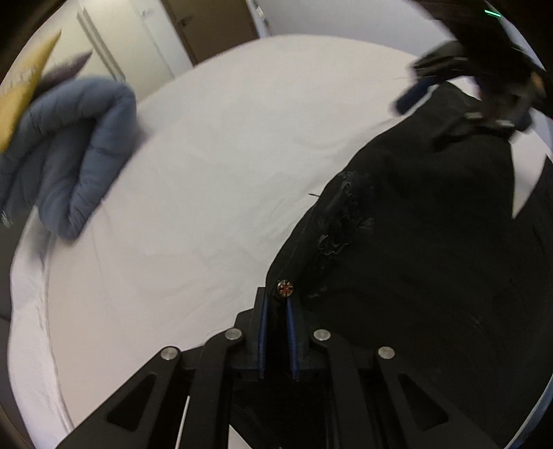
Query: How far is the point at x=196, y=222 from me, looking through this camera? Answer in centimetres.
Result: 30.9
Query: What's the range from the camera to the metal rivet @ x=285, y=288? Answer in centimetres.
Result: 12.2
